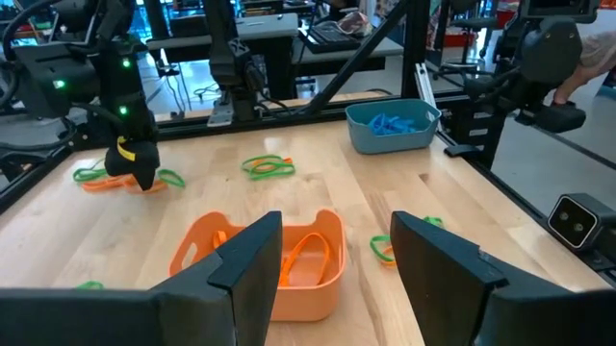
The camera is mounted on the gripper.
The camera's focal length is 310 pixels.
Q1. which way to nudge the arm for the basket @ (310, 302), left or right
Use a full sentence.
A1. The lateral correction needed for the basket @ (310, 302) is to the left.

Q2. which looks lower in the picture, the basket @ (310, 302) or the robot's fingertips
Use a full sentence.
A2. The basket @ (310, 302) is lower in the picture.

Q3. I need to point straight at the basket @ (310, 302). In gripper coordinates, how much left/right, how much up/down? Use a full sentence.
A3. The sideways and vertical offset from the gripper's axis to the basket @ (310, 302) is 0.011 m to the left and 0.128 m down.

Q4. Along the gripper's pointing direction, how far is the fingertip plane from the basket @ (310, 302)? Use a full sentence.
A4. In the pointing direction, the distance still to close between the jaws and the basket @ (310, 302) is 0.107 m.

